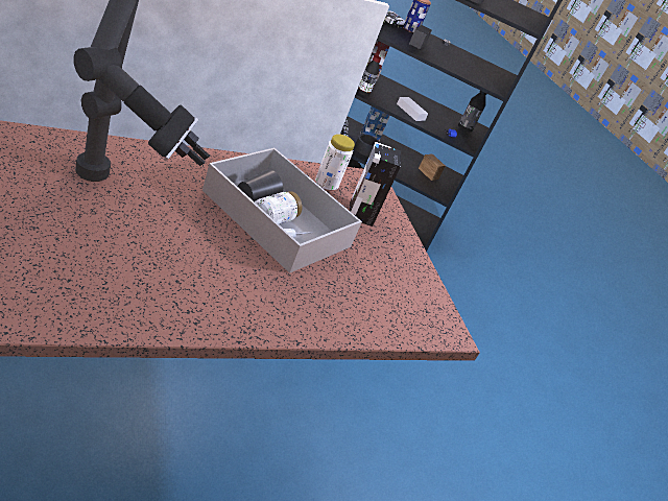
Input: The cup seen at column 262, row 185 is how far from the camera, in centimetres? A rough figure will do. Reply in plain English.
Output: The distance from the camera to the cup seen at column 262, row 185 is 150 centimetres.
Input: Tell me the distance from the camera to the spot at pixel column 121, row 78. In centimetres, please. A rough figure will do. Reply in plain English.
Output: The depth at the spot at pixel column 121, row 78 is 112 centimetres.
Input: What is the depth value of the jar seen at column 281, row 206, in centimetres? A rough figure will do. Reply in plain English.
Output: The picture puts the jar seen at column 281, row 206 at a depth of 146 centimetres.
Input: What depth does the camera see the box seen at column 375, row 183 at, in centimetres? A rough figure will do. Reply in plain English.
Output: The range from the camera to the box seen at column 375, row 183 is 156 centimetres.
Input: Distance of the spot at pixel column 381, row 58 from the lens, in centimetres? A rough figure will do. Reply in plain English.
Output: Seen from the camera, the spot at pixel column 381, row 58 lies at a depth of 257 centimetres.
